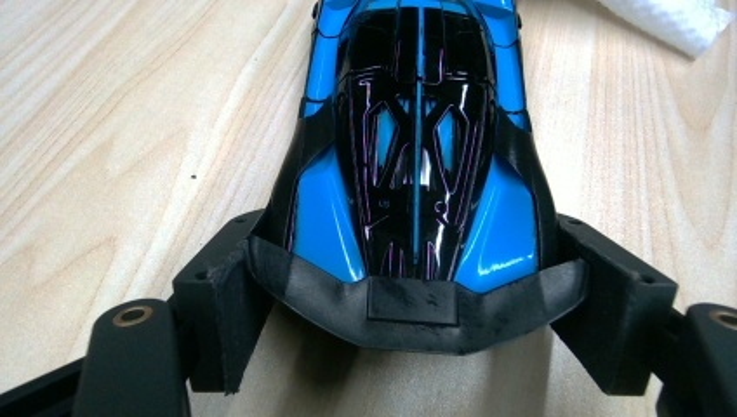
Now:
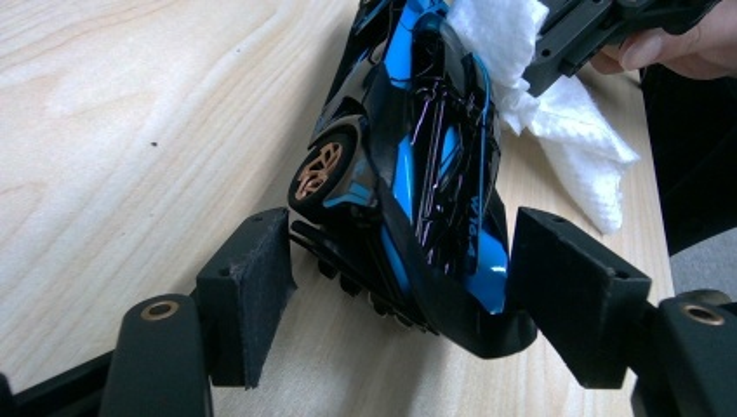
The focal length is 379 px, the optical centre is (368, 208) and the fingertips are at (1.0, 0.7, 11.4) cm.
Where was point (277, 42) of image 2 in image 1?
[292, 36]
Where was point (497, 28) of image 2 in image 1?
out of view
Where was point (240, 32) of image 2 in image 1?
[255, 39]
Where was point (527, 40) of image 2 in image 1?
out of view
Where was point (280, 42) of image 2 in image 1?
[295, 34]
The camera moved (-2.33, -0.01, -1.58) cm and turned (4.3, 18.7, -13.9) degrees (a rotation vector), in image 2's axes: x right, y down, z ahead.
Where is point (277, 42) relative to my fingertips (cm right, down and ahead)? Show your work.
Same point in image 1: (292, 36)
Lens distortion: small
Without the rotation = (292, 36) rotated by (-4.3, -18.7, 13.9) degrees = (202, 23)
Disparity in x = 202 − 277 = -75 px
Pixels from centre = 202 − 368 = -166 px
Depth = (focal length × move right − pixels from centre × move ahead) / disparity = (379 × (-2.33) − (-166) × (-1.58)) / (-75) = (-883.07 − 262.28) / (-75) = -1145.35 / (-75) = 15.3 cm
Right of the camera = (x − centre x) × depth / focal length = (277 − 368) × 15.3 / 379 = -3.7 cm
Down from the camera = (y − centre y) × depth / focal length = (42 − 208) × 15.3 / 379 = -6.7 cm
From the fingertips = (right, down, depth) − fingertips = (-3.7, -6.7, 15.3) − (1.0, 0.7, 11.4) = (-4.7, -7.4, 3.9) cm
Would the fingertips close on that exact spot? no
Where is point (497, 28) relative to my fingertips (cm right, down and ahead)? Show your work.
Same point in image 1: out of view, so can't triangulate
Estimated depth ≈ 12.1 cm
Right of the camera = (x − centre x) × depth / focal length = (497 − 368) × 12.1 / 379 = 4.1 cm
Down from the camera = (y − centre y) × depth / focal length = (28 − 208) × 12.1 / 379 = -5.7 cm
From the fingertips = (right, down, depth) − fingertips = (4.1, -5.7, 12.1) − (1.0, 0.7, 11.4) = (3.1, -6.4, 0.7) cm
Would the fingertips close on that exact spot? no
